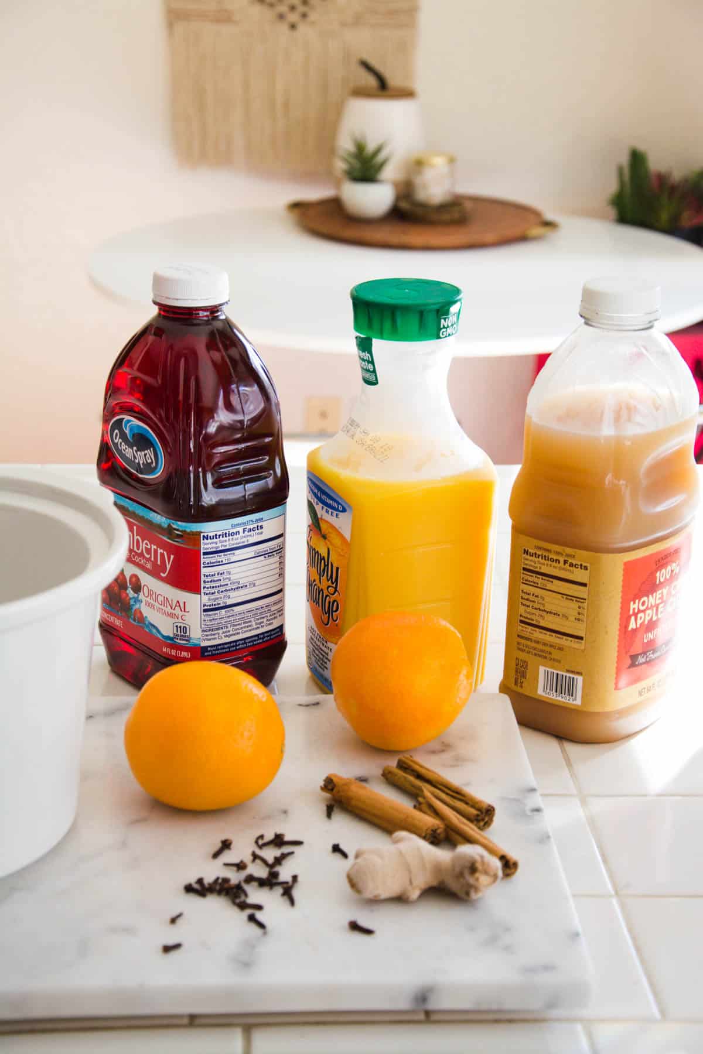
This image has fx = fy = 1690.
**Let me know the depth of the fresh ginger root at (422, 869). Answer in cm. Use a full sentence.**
In camera coordinates, the fresh ginger root at (422, 869) has a depth of 88.4 cm.

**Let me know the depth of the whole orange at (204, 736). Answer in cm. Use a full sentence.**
In camera coordinates, the whole orange at (204, 736) has a depth of 91.6 cm.

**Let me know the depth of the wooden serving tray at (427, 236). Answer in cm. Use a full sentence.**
In camera coordinates, the wooden serving tray at (427, 236) has a depth of 257.6 cm.

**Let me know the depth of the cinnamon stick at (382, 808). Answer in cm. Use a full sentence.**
In camera coordinates, the cinnamon stick at (382, 808) has a depth of 94.3 cm.

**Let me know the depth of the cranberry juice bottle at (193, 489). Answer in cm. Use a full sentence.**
In camera coordinates, the cranberry juice bottle at (193, 489) has a depth of 99.3 cm.

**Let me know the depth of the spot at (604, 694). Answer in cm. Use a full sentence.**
In camera coordinates, the spot at (604, 694) has a depth of 102.3 cm.

